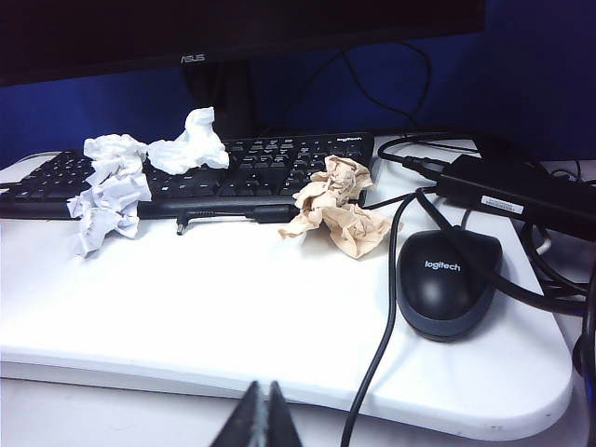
Quick one: depth of the white desktop table at (234, 308)? A rough figure will do.
Answer: about 0.29 m
Guess how far the spot at (398, 390) is from the lens. A rough figure will do.
Answer: about 0.22 m
What depth does the camera see the spot at (380, 96) at? A rough figure will do.
Answer: about 0.59 m
Please report the distance between the lens and the spot at (523, 59). A rough figure will do.
Answer: about 0.54 m
Is the spot at (164, 173) further back in the scene than the spot at (239, 271)? Write 1 for yes and 0 for no.
Answer: 1
